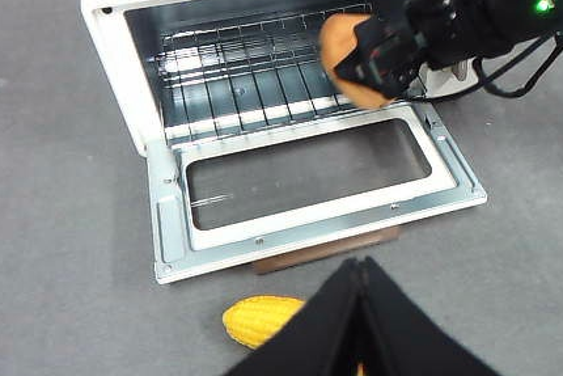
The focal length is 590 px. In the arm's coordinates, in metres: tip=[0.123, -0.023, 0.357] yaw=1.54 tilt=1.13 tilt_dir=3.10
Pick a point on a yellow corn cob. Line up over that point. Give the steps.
Yellow corn cob: pixel (253, 319)
Going straight down, the gripper lands: below the image
Offset right in the image ≈ -0.080 m
Offset up in the image ≈ 0.169 m
Image right, in the arm's axes = (cos(yaw), sin(yaw)) = (cos(1.54), sin(1.54)) = (0.031, 1.000)
Image up, in the arm's axes = (-sin(yaw), cos(yaw)) = (-1.000, 0.031)
Move = offset right × image right + offset up × image up = -0.080 × (0.031, 1.000) + 0.169 × (-1.000, 0.031) = (-0.171, -0.075) m
Goal = tip + move = (0.123, -0.023) + (-0.171, -0.075) = (-0.048, -0.098) m
Length of the move = √((-0.171)² + (-0.075)²) = 0.187 m
Lined up already (within 0.02 m)? 0.187 ≥ 0.02, so no
